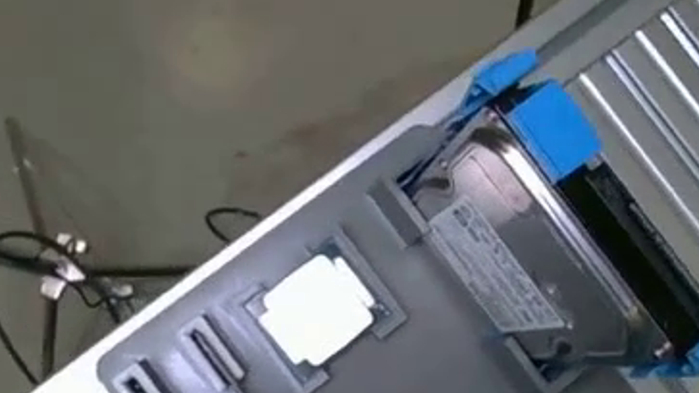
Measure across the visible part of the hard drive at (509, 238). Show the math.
Physical size ≈ 9.8 cm
Edge pixels: (445, 154), (607, 365)
Size in pixels = √((607 - 445)² + (365 - 154)²) = 266 px
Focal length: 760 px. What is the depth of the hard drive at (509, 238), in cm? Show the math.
Distance from the camera = focal length · physical size / size in pixels = 760 · 9.8 / 266 = 28.0 cm
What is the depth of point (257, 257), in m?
0.375
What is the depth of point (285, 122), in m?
1.259
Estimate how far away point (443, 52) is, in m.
1.282
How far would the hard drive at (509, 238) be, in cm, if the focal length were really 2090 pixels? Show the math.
Distance from the camera = focal length · physical size / size in pixels = 2090 · 9.8 / 266 = 77.0 cm
